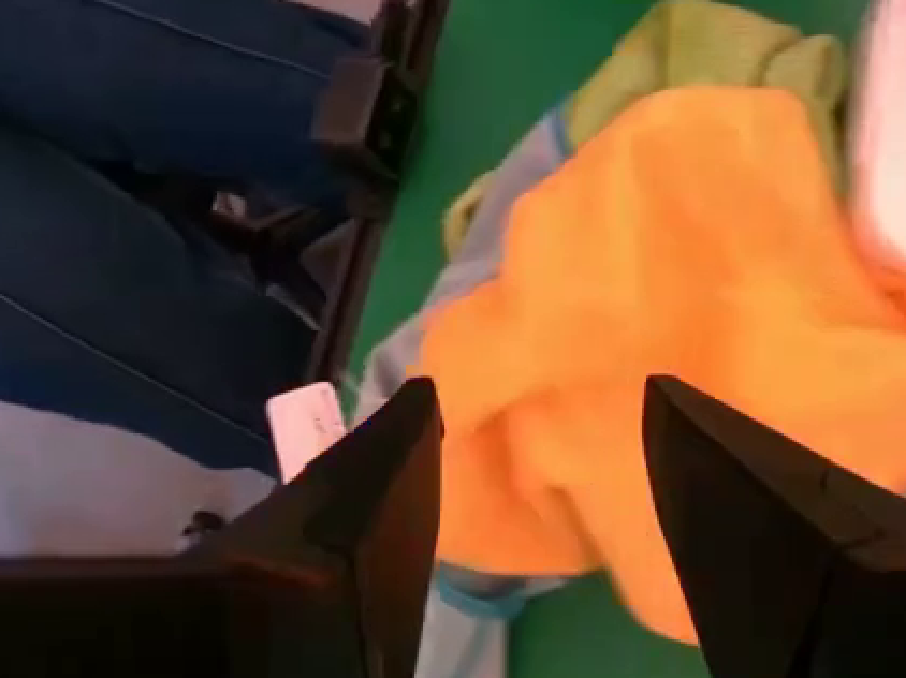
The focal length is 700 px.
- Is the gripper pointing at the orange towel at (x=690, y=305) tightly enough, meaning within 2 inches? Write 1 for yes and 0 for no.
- 0
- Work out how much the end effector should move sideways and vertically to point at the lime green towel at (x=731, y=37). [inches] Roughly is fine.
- It needs 4 inches right and 2 inches up.
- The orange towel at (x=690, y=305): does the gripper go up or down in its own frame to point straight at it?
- Shift down.
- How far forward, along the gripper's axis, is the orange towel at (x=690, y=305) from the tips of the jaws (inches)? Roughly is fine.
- Roughly 5 inches.
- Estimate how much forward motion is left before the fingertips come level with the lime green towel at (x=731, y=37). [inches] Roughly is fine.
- 9 inches ahead.
